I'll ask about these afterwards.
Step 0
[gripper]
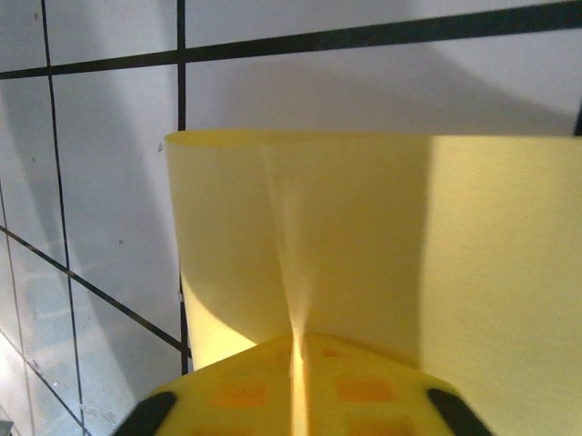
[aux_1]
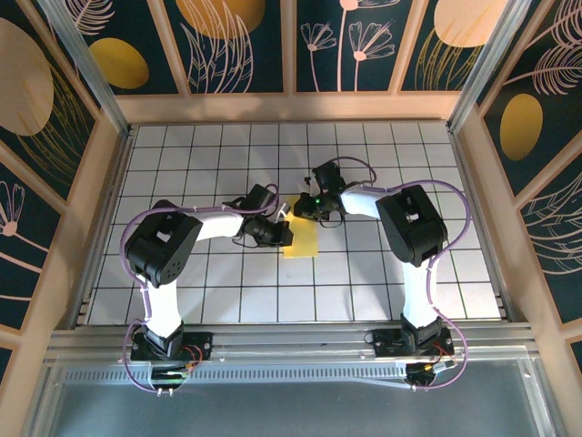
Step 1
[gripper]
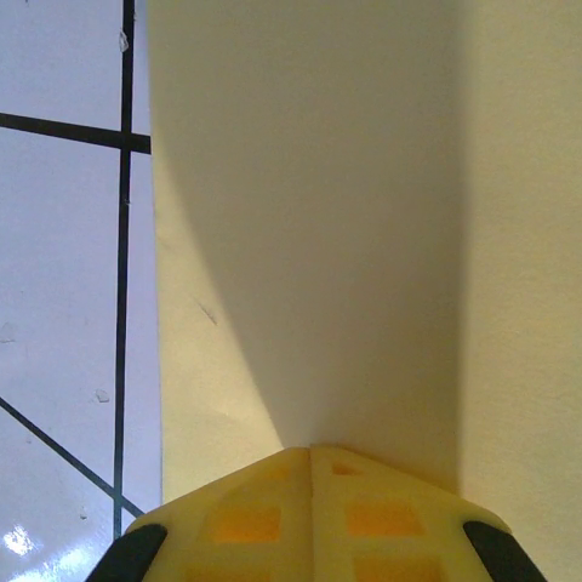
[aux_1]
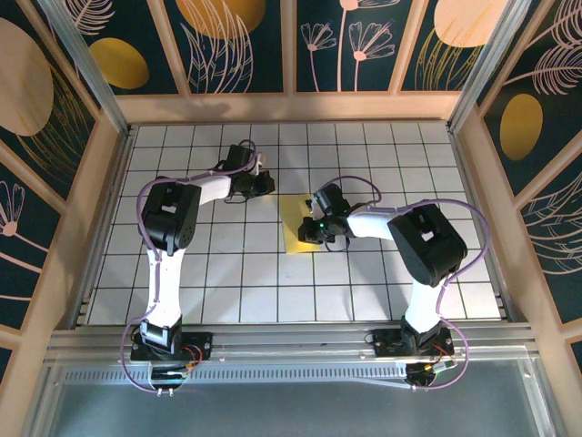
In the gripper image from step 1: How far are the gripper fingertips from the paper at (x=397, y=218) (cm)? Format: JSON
{"result_cm": 5.2}

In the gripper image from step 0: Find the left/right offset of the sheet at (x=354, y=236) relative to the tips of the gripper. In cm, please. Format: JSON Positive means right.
{"right_cm": 1.2}

